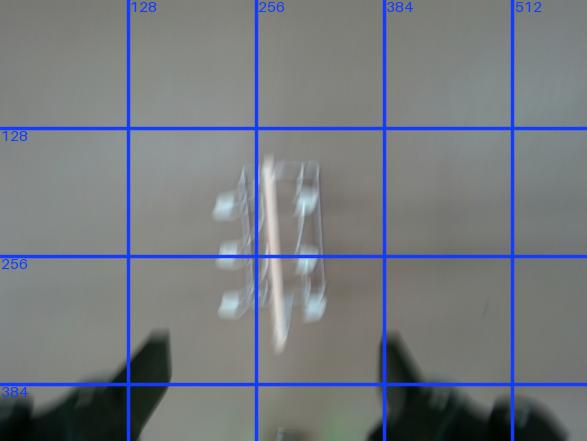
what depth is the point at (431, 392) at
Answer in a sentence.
The picture puts the point at (431, 392) at a depth of 10.8cm.
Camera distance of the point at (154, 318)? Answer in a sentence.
The point at (154, 318) sits 67.7cm from the camera.
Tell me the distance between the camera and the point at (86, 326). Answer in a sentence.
The distance from the camera to the point at (86, 326) is 68.5cm.
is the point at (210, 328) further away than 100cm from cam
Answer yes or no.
No
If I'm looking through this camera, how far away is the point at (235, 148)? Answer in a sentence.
From where the picture was taken, the point at (235, 148) is about 62.1cm away.
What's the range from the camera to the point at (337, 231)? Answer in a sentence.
The distance from the camera to the point at (337, 231) comes out to 63.5cm.
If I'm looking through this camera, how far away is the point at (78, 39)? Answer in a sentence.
In this image, the depth of the point at (78, 39) is roughly 60.4cm.
